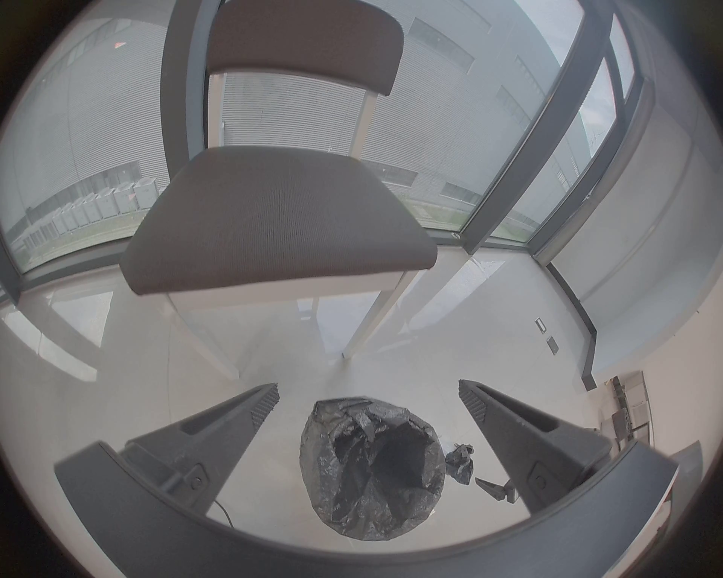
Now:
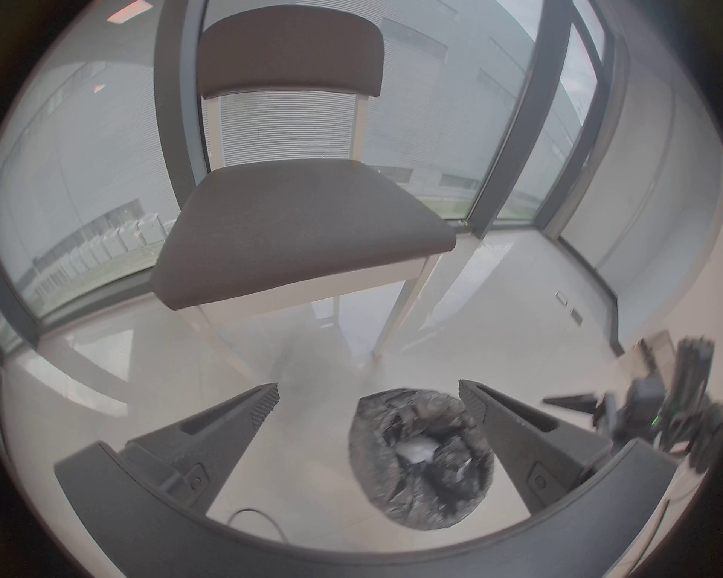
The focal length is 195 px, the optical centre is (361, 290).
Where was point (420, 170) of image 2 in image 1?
[424, 175]
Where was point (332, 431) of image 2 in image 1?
[292, 426]
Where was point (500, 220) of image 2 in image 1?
[493, 238]
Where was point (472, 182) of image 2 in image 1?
[473, 196]
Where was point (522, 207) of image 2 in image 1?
[518, 229]
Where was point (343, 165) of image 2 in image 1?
[339, 162]
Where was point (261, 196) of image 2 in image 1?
[245, 185]
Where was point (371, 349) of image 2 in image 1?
[343, 349]
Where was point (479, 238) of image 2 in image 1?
[469, 253]
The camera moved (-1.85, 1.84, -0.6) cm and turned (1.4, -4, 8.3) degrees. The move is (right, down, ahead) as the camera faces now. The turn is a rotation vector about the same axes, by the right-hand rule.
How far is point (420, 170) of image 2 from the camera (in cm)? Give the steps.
In image 1: (424, 175)
Lens distortion: too large to triangulate
Depth by eye ≈ 80.3 cm
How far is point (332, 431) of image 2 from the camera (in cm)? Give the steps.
In image 1: (292, 426)
Lens distortion: too large to triangulate
Depth by eye ≈ 42.9 cm
